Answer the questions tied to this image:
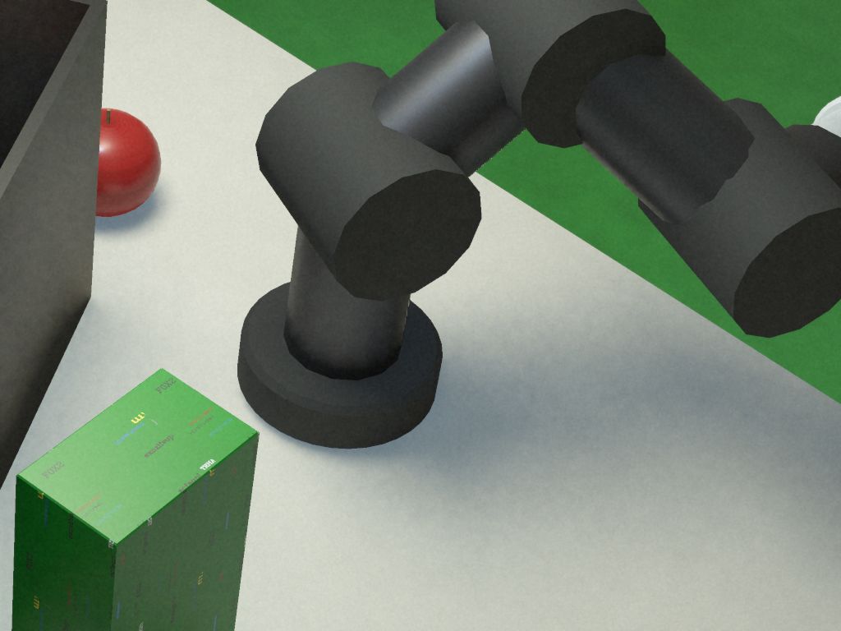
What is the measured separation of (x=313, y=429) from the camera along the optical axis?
1354 millimetres

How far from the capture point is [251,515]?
1.321 meters

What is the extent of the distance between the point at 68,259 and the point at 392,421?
20.8cm

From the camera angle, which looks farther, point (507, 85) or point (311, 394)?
point (311, 394)

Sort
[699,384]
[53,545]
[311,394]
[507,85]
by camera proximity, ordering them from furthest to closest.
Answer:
[699,384]
[311,394]
[507,85]
[53,545]

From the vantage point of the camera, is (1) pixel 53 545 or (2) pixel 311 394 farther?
(2) pixel 311 394

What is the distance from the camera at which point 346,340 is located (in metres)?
1.339

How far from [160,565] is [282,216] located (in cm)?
44.1

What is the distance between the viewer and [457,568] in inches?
51.68

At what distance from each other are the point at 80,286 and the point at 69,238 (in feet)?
0.217

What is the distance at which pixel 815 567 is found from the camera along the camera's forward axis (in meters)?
1.350

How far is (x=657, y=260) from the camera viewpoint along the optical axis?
2.802 m

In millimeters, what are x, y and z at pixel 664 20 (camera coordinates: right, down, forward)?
(328, -397, 3172)

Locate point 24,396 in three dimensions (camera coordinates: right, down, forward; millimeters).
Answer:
(-221, 45, 1313)

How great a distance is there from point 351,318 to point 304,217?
0.077 metres

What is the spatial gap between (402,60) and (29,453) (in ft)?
5.748

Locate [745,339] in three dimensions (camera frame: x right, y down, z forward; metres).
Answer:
(0.375, 0.028, 2.719)

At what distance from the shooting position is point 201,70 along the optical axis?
1.614 m

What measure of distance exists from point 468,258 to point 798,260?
29.9cm

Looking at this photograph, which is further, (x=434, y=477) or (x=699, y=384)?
(x=699, y=384)

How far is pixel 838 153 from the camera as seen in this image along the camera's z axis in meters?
1.324

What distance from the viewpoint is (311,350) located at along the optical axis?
135.1cm

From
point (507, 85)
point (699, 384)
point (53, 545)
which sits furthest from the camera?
point (699, 384)
